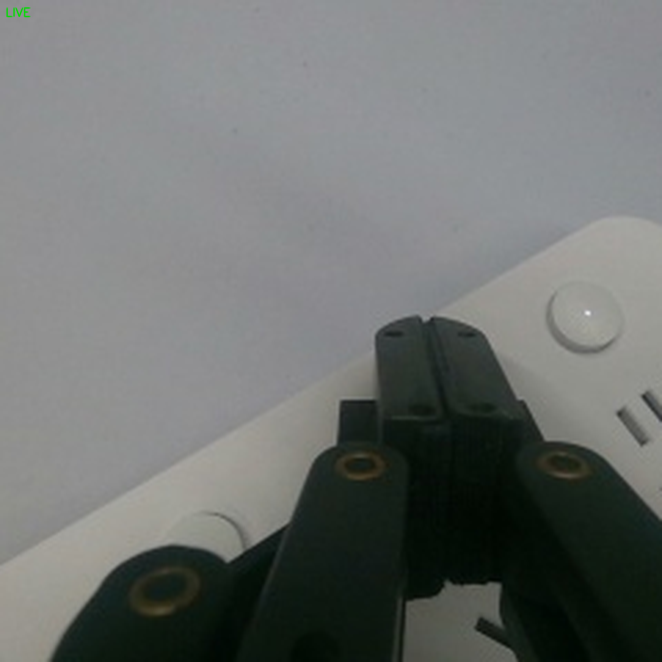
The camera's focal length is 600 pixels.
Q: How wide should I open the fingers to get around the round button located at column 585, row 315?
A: Probably around 15 mm.
